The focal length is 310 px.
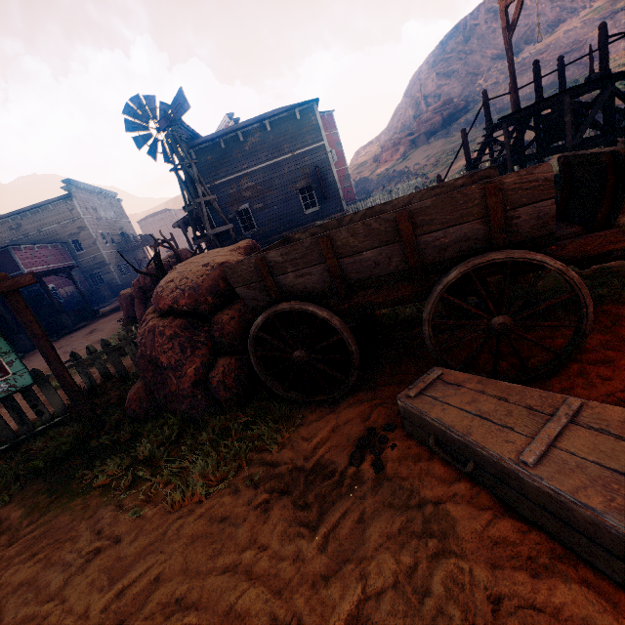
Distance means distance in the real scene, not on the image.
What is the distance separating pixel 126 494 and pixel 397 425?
261 centimetres

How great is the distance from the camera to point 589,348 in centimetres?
270

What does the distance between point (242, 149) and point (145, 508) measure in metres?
19.0

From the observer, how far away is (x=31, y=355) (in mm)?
13969

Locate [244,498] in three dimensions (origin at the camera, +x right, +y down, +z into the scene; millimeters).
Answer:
(-527, 1444, 2426)

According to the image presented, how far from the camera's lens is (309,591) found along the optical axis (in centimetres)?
166

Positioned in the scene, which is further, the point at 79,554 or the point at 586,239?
the point at 79,554

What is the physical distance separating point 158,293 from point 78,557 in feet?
8.89

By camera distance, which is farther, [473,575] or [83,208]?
[83,208]

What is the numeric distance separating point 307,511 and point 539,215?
104 inches

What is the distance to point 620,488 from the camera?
1.31m

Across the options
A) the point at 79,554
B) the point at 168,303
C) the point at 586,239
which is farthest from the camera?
the point at 168,303

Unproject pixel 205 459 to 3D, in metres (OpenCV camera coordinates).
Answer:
(-1.01, 1.38, 2.94)

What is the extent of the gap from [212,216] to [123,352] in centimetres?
1307

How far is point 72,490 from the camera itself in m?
3.30

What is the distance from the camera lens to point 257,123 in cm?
1739

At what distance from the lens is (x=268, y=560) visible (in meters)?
1.92

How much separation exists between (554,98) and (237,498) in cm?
1096

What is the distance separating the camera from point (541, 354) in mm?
2844

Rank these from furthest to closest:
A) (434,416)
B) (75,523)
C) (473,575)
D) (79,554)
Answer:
(75,523)
(79,554)
(434,416)
(473,575)

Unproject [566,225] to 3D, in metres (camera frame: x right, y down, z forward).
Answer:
(2.32, -0.80, 2.85)

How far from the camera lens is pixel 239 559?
1.99 meters
